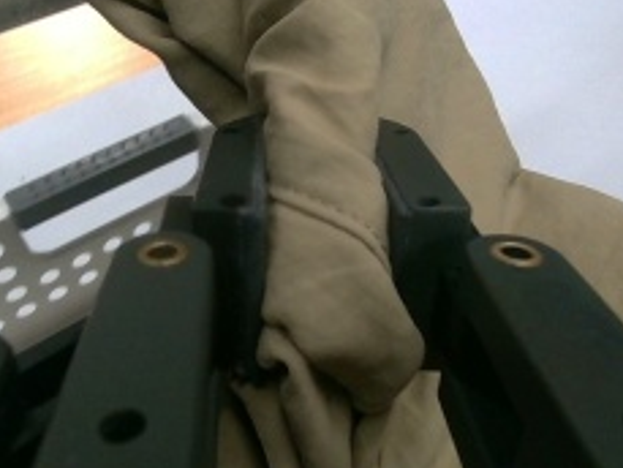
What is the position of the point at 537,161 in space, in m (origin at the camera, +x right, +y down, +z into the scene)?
(0.136, -0.044, 0.369)

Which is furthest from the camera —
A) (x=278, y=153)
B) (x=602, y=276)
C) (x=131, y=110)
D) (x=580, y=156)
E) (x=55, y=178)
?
(x=580, y=156)

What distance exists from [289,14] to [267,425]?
7.2 centimetres

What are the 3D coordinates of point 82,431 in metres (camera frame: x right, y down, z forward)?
(-0.021, 0.018, 0.052)

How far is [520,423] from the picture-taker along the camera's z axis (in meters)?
0.07

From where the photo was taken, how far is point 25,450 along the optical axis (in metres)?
0.06

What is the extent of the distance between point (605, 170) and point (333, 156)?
1.090ft

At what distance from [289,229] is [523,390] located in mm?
40

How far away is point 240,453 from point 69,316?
0.654ft

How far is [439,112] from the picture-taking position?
16.4 cm

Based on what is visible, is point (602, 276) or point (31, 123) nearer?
point (602, 276)

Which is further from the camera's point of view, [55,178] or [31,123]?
[31,123]

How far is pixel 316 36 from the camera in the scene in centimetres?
10.6

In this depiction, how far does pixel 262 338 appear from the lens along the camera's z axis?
0.09 meters

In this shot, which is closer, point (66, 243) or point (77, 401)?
point (77, 401)

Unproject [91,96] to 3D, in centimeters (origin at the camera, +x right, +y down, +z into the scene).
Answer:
(-13.1, -8.2, 34.1)

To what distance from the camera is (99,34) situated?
0.40 meters

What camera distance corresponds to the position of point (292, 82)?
104 millimetres

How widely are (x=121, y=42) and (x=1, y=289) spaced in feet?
0.75

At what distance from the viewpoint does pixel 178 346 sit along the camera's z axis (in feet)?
0.20

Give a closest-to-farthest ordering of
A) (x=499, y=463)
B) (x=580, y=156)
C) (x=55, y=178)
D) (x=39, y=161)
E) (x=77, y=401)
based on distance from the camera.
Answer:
(x=77, y=401), (x=499, y=463), (x=55, y=178), (x=39, y=161), (x=580, y=156)

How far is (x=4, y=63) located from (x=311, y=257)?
36.9cm

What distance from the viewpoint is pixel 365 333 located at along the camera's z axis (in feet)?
0.28
